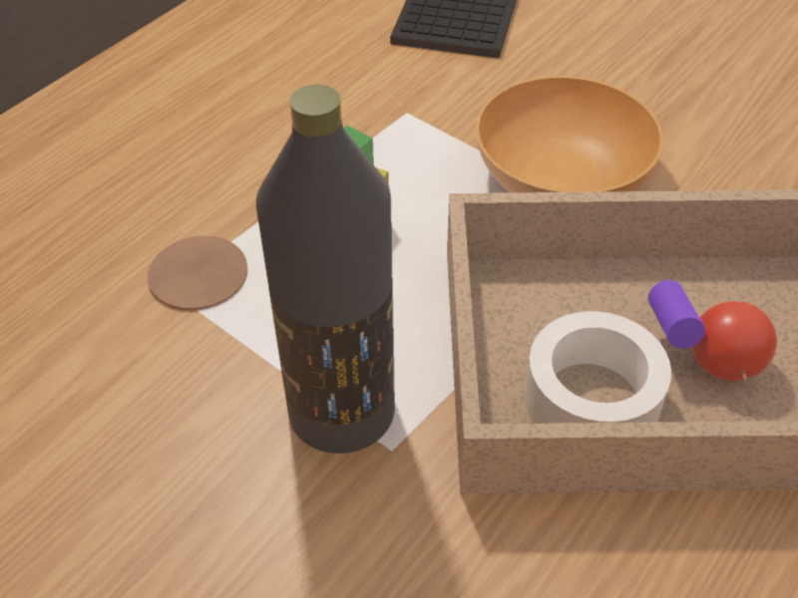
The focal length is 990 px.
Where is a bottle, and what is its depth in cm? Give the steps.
Position in the image: (329, 278)
Opposite edges: (266, 272), (391, 265)
Apparent size = sqrt((391 - 266)**2 + (272 - 265)**2) = 125 px
Physical size ~ 8.3 cm
Depth = focal length * physical size / apparent size = 990 * 8.3 / 125 = 65.7 cm
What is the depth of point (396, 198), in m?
0.988
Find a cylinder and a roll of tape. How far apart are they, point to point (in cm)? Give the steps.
Cylinder: at (675, 314), depth ~ 79.5 cm
Roll of tape: at (603, 350), depth ~ 82.7 cm
Difference across the image ~ 5.9 cm
Depth difference = 82.7 - 79.5 = 3.2 cm
Straight-line distance = sqrt(difference across the image**2 + depth difference**2) = sqrt(5.9**2 + 3.2**2) = 6.7 cm
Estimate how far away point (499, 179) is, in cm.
94.2
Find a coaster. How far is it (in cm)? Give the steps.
Position in the image: (198, 273)
Opposite edges: (148, 273), (246, 273)
Apparent size = 246 - 148 = 98 px
Physical size ~ 9.1 cm
Depth = focal length * physical size / apparent size = 990 * 9.1 / 98 = 91.9 cm
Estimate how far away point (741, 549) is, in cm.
73.1
